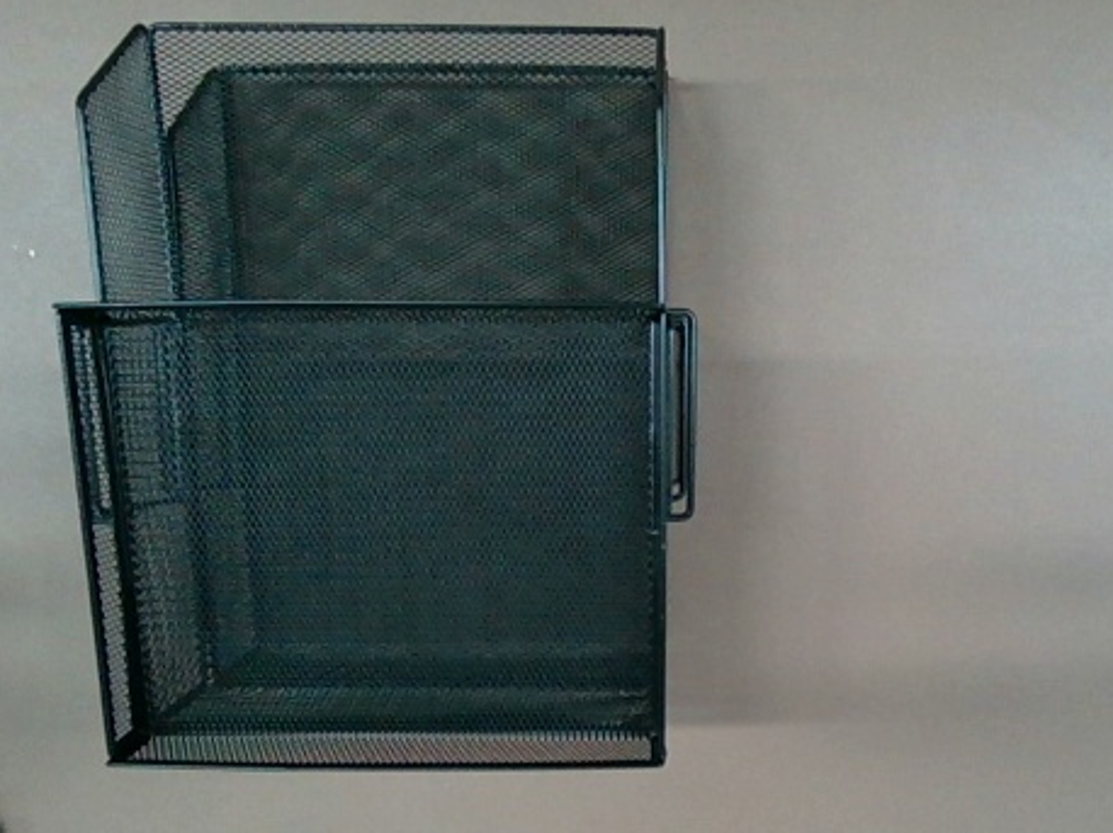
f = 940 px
Do you know how wide the basket at pixel (380, 370) is? No need to be exact. -> around 266mm
How far off is the basket at pixel (380, 370) from whoever took this picture? No need to be exact. -> around 523mm
